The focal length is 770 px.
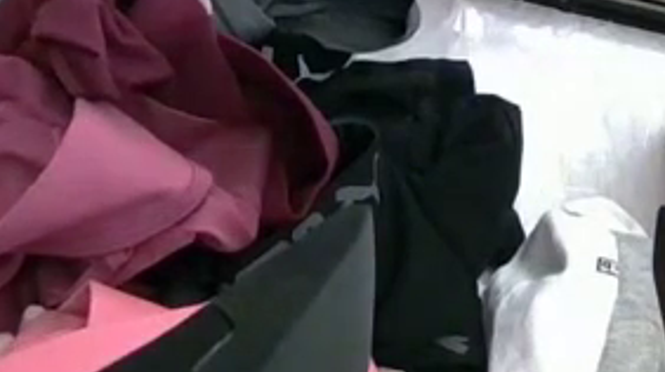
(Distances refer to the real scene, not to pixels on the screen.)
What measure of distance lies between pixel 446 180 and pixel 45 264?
17.4 cm

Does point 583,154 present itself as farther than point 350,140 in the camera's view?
Yes

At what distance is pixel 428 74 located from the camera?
1.302 ft

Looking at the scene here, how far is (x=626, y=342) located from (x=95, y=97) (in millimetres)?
223

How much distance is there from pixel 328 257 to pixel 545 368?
0.237 metres

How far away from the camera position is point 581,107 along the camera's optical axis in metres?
0.463

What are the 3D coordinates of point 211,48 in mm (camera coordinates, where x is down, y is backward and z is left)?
(-53, -297, 45)

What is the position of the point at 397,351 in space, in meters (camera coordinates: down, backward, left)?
(0.069, -0.331, -0.029)

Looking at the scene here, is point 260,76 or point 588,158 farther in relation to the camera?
point 588,158

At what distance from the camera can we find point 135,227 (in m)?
0.259

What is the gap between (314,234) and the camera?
0.321 ft

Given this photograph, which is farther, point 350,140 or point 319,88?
point 319,88

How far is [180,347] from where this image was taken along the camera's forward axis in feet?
0.232

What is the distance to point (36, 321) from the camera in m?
0.256

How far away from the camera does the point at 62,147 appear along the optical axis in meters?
0.245

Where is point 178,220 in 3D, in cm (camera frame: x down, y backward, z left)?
(1.0, -26.3, 4.9)

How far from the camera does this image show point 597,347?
0.301 metres

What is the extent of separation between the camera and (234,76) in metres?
0.309

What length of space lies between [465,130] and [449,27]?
13.7 centimetres

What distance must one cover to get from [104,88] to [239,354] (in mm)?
222

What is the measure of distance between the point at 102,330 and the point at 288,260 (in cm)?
15.9
